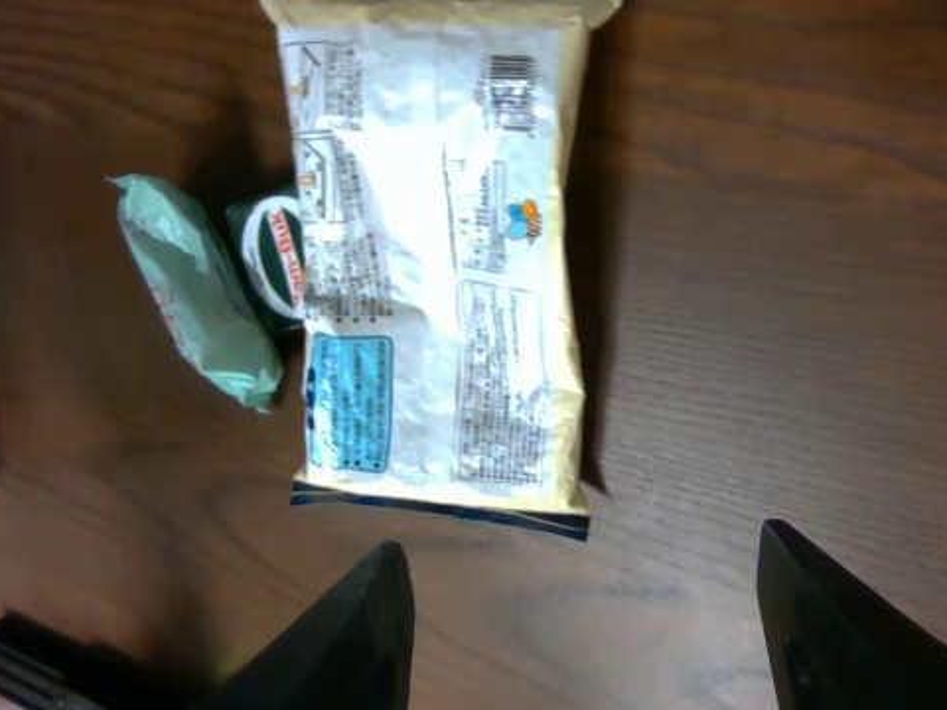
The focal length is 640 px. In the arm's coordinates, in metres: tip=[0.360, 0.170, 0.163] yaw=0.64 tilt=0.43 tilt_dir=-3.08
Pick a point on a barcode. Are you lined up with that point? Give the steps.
Barcode: pixel (509, 70)
Where the gripper would land: (729, 362)
Offset right in the image ~ -0.068 m
Offset up in the image ~ 0.103 m
Image right, in the arm's axes = (cos(yaw), sin(yaw)) = (cos(0.64), sin(0.64)) = (0.802, 0.597)
Image up, in the arm's axes = (-sin(yaw), cos(yaw)) = (-0.597, 0.802)
Move = offset right * image right + offset up * image up = -0.068 * (0.802, 0.597) + 0.103 * (-0.597, 0.802) = (-0.116, 0.042) m
New position = tip + move = (0.360, 0.170) + (-0.116, 0.042) = (0.244, 0.212) m
Distance to move = sqrt((-0.116)**2 + 0.042**2) = 0.123 m
Lined up (within 0.02 m)? 0.123 >= 0.02, so no
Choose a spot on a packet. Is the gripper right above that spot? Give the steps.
Packet: pixel (182, 259)
Where the gripper would land: (729, 362)
Offset right in the image ~ -0.236 m
Offset up in the image ~ 0.038 m
Image right, in the arm's axes = (cos(yaw), sin(yaw)) = (cos(0.64), sin(0.64)) = (0.802, 0.597)
Image up, in the arm's axes = (-sin(yaw), cos(yaw)) = (-0.597, 0.802)
Move = offset right * image right + offset up * image up = -0.236 * (0.802, 0.597) + 0.038 * (-0.597, 0.802) = (-0.212, -0.110) m
New position = tip + move = (0.360, 0.170) + (-0.212, -0.110) = (0.148, 0.060) m
Distance to move = sqrt((-0.212)**2 + (-0.110)**2) = 0.239 m
Lined up (within 0.02 m)? 0.239 >= 0.02, so no
